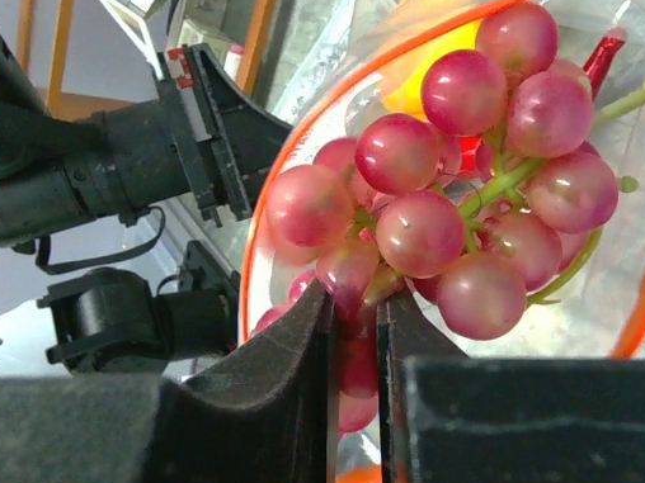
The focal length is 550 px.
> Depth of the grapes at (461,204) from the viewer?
Depth: 12.7 centimeters.
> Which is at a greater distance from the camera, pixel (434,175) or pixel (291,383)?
That would be pixel (434,175).
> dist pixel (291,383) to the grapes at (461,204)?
The distance is about 6.9 centimeters.
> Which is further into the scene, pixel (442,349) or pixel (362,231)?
It's pixel (362,231).
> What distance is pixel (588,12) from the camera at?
Around 25.2 centimeters.
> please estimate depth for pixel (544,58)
Looks like 12.5 centimeters.
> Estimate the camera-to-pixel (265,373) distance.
I'd estimate 8.1 centimeters.
